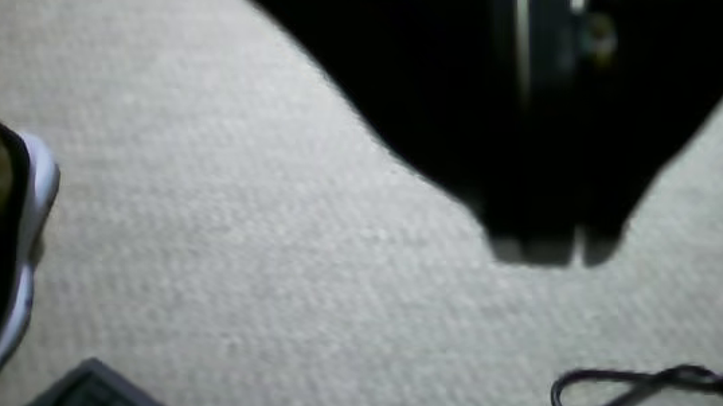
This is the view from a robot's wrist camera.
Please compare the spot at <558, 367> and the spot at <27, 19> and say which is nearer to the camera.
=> the spot at <558, 367>
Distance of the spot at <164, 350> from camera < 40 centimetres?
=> no
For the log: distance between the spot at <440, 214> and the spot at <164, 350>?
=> about 26.5 centimetres
